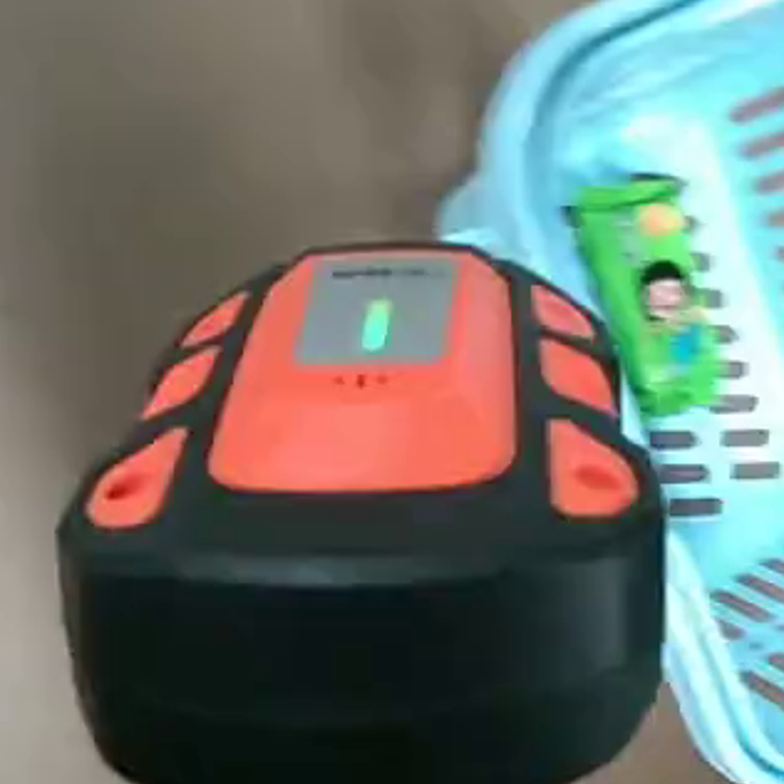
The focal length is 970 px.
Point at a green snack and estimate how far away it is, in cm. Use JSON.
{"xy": [631, 227], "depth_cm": 48.9}
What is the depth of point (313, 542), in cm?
9.0
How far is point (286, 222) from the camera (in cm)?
46.1
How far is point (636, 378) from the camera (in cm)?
50.4
